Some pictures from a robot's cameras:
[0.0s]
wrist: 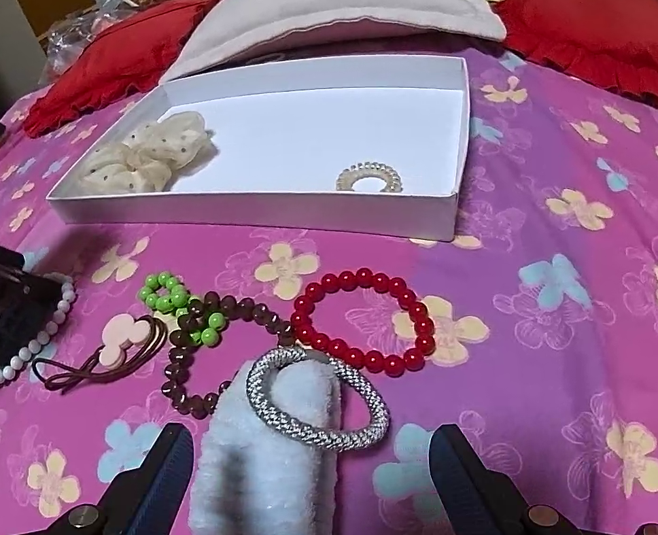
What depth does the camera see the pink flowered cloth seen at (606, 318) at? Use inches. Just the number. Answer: 7
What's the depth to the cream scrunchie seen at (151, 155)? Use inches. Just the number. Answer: 12
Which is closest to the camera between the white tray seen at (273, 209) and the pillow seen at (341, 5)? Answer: white tray
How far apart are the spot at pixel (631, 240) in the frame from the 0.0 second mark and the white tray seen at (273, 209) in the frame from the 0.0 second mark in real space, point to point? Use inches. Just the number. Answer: 9
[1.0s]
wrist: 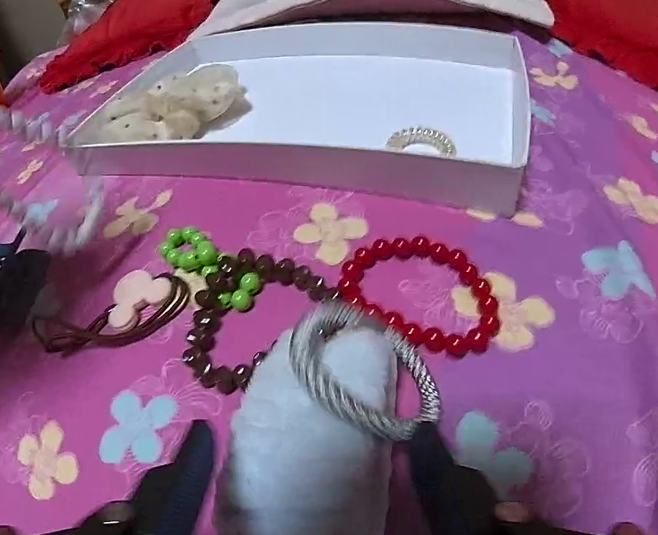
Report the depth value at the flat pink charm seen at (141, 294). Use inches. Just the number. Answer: 8
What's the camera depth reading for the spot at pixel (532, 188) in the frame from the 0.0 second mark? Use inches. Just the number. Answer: 10
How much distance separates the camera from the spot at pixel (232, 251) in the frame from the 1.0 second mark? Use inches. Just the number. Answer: 8
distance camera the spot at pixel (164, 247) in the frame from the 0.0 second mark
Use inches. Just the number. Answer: 11
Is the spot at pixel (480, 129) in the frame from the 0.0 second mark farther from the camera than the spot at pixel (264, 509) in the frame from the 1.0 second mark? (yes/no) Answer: Yes
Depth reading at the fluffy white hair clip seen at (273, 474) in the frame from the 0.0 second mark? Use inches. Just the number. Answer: 5
